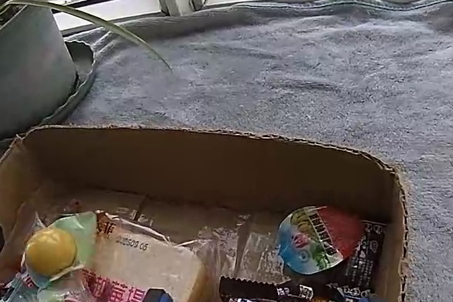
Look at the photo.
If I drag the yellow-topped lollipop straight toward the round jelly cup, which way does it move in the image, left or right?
right
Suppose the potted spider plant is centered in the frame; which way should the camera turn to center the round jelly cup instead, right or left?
right
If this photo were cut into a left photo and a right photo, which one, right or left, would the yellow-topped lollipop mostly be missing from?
right
